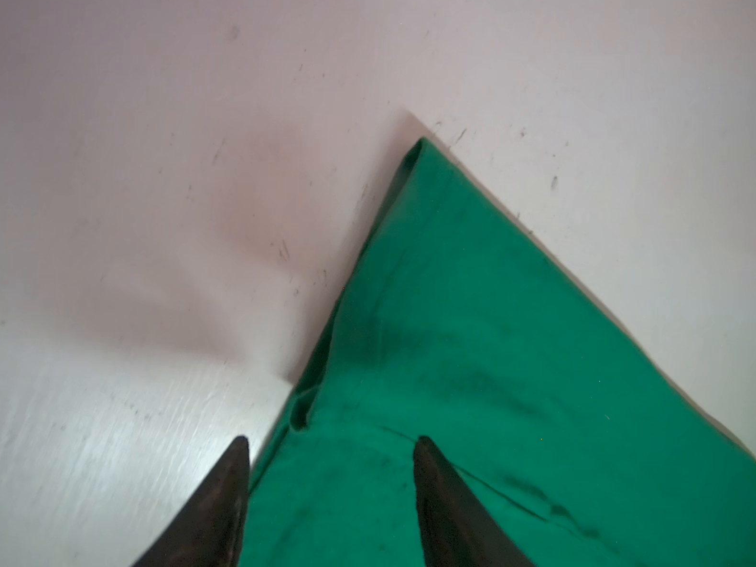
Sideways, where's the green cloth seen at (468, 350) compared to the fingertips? Lining my fingers up with the green cloth seen at (468, 350) takes a sideways move of 6.5cm to the right.
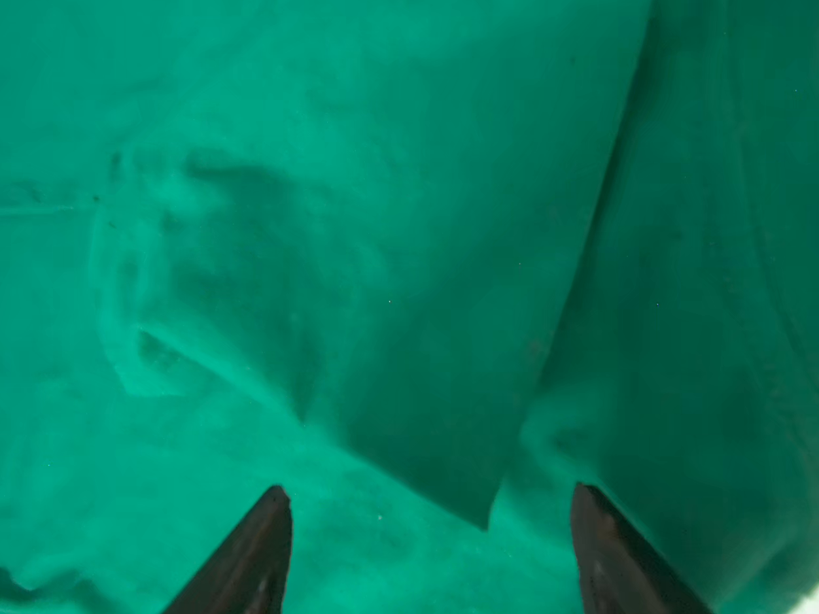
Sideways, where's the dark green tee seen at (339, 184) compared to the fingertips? Lining my fingers up with the dark green tee seen at (339, 184) takes a sideways move of 2.5cm to the left.
